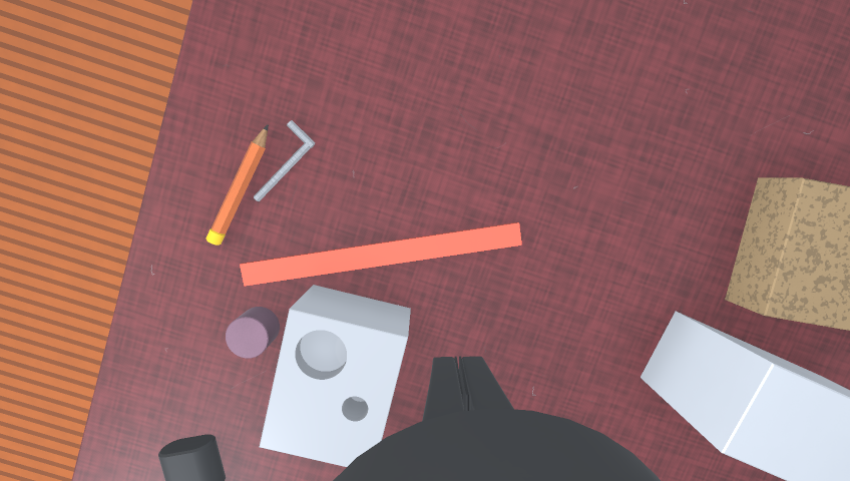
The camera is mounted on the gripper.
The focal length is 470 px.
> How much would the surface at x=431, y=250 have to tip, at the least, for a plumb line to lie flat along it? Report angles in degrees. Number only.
90
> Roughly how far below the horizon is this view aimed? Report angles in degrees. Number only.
82
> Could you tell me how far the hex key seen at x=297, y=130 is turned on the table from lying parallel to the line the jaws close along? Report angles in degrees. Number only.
44
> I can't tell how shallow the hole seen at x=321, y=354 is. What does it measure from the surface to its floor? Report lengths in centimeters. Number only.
1.2
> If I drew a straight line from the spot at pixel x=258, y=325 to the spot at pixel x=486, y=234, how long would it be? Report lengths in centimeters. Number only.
16.6
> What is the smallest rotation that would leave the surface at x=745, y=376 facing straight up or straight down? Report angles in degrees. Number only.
90
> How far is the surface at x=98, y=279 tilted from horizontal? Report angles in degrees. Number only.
0
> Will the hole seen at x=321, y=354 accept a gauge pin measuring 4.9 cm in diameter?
no
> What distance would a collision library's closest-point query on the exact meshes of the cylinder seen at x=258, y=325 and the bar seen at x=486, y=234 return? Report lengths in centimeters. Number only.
1.7
